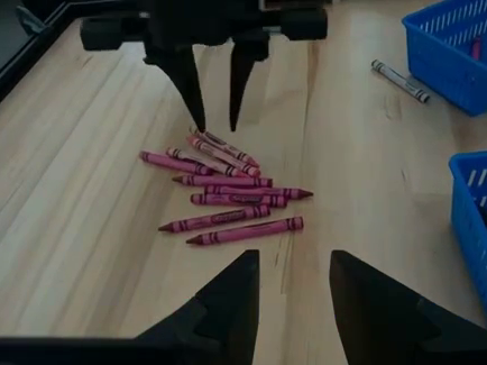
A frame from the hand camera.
In the image, the sideways direction toward the red-brown crayon at (x=254, y=212) for the gripper is left.
camera-frame move from the red-brown crayon at (x=254, y=212) to the magenta crayon at (x=291, y=224): 2.9 cm right, 0.8 cm down and 1.0 cm back
